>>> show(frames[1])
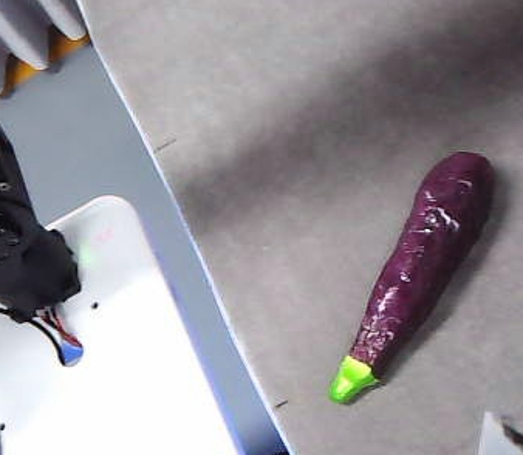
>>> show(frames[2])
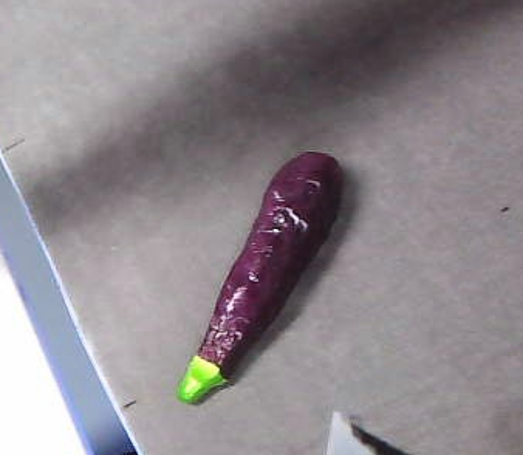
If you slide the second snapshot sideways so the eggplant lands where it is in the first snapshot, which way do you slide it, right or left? right
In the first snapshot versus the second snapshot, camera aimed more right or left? left
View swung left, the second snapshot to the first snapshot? yes
